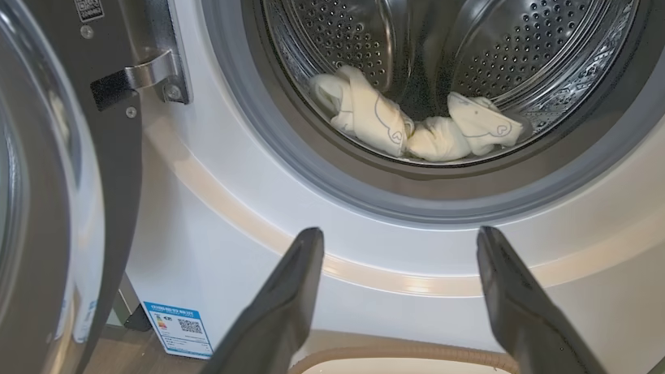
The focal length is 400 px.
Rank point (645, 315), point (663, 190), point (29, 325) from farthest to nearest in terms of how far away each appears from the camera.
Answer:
point (645, 315)
point (663, 190)
point (29, 325)

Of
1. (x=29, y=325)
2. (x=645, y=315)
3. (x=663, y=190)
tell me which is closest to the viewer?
(x=29, y=325)

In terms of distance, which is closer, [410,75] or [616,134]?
[616,134]

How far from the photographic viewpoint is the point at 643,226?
0.950 feet

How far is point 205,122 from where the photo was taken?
33.3 cm

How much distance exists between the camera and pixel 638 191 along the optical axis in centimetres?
27.9

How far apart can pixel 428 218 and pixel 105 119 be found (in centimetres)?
24.8

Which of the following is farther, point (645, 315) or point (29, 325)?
point (645, 315)

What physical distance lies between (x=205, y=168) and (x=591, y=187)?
32.4cm

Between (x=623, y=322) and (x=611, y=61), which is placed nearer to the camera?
(x=611, y=61)

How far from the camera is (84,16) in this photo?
23.6cm

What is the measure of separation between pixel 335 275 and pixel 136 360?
39.8 centimetres

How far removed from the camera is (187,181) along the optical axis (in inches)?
14.04

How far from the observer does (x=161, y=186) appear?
364 mm

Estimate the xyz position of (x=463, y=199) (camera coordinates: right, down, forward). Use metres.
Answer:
(0.112, 0.012, 0.332)

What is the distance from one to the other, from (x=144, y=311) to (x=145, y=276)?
10.5 cm

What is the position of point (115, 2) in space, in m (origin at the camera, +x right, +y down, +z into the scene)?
(-0.128, -0.110, 0.253)

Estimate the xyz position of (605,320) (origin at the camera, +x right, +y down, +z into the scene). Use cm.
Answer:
(26.9, 13.5, 35.6)

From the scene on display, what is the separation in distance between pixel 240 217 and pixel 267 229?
0.026 meters

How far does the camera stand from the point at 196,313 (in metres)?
0.491

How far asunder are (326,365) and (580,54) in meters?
0.387

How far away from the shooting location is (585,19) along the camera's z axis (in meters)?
0.266

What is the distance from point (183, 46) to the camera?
29.5 cm
